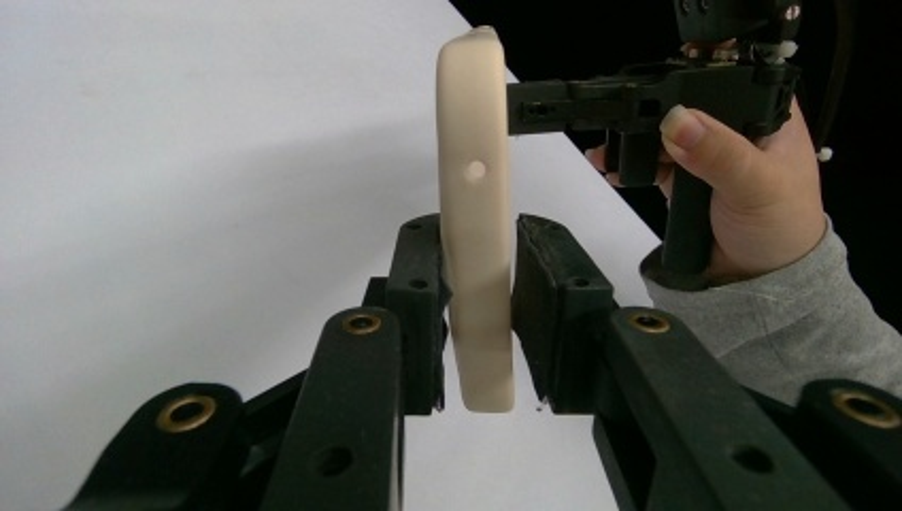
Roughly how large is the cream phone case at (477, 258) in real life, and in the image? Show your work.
Real size ≈ 7.9 cm
Edge pixels: (469, 33), (483, 409)
Size in pixels = √((483 − 469)² + (409 − 33)²) = 376 px
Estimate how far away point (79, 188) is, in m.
0.197
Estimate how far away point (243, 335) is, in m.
0.201
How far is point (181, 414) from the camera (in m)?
0.060
